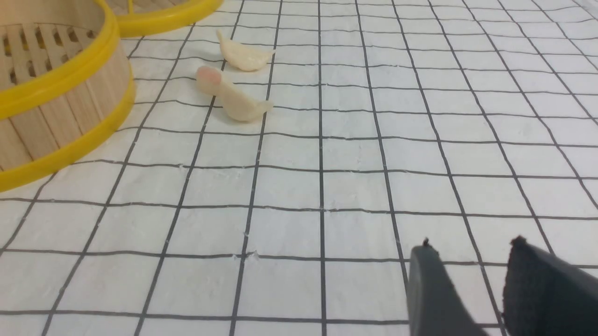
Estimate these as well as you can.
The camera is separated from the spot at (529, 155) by 33.4 centimetres.
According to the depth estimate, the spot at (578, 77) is 42.4 centimetres from the camera.
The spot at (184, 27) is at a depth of 47.4 centimetres.
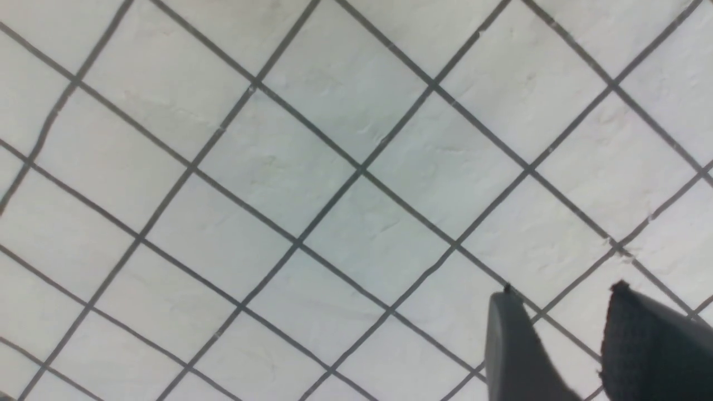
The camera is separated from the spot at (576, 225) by 19.5 centimetres.
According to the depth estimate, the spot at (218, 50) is 17.5 centimetres from the camera.
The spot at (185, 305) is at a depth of 21.0 centimetres.
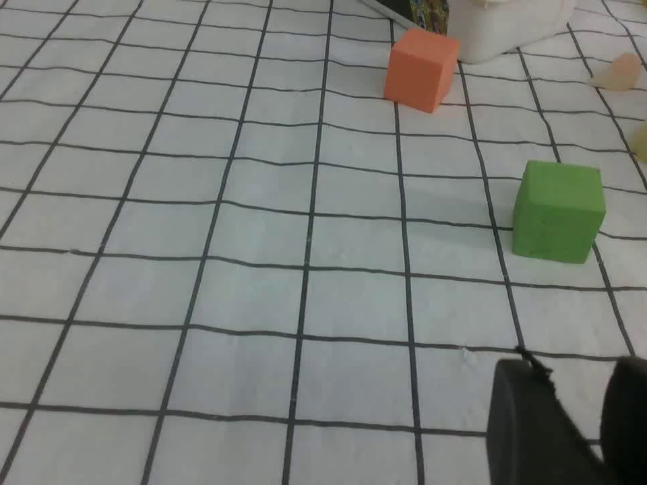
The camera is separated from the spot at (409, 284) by 28.3 centimetres.
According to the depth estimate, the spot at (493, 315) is 27.2 centimetres from the camera.
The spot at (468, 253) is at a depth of 30.0 centimetres.
